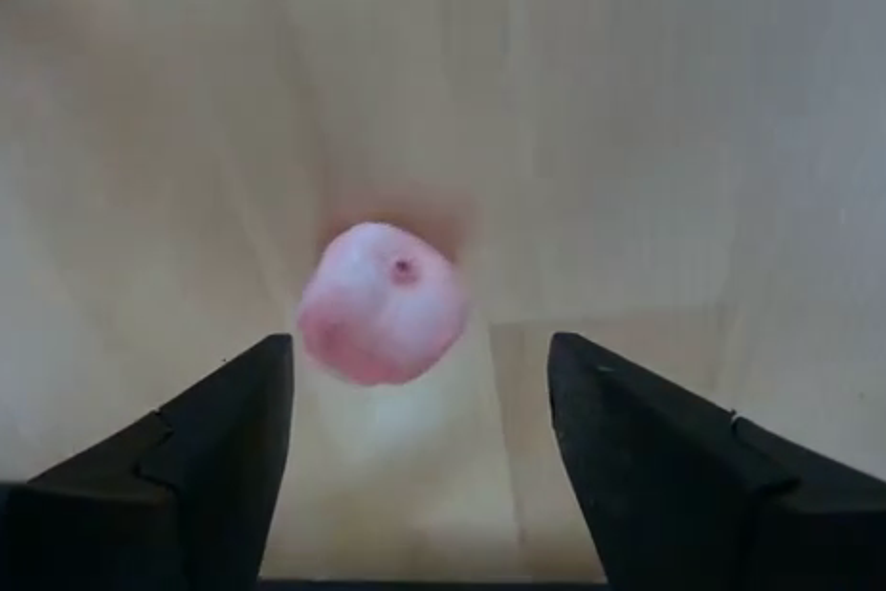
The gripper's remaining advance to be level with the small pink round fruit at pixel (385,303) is 2.6cm.
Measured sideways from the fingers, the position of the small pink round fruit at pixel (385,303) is 0.3cm to the left.
